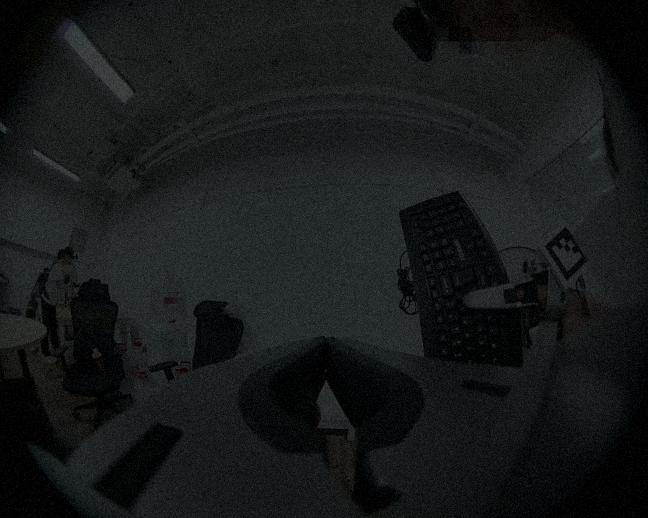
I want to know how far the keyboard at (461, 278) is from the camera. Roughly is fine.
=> roughly 0.19 m
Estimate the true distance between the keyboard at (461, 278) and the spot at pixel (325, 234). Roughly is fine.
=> roughly 1.02 m
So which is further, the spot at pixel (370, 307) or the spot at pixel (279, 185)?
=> the spot at pixel (279, 185)
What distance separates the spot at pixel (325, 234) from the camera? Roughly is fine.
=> roughly 1.17 m
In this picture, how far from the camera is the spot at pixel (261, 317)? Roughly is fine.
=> roughly 1.09 m
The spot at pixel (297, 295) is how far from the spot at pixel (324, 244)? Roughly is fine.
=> roughly 0.44 m
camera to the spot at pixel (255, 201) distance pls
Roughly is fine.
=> roughly 1.30 m
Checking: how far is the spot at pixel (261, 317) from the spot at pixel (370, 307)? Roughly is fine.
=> roughly 0.81 m
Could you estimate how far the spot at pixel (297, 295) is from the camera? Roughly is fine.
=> roughly 1.10 m
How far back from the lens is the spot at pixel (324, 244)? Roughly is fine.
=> roughly 1.15 m
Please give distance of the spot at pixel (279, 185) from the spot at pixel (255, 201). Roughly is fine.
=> roughly 0.27 m
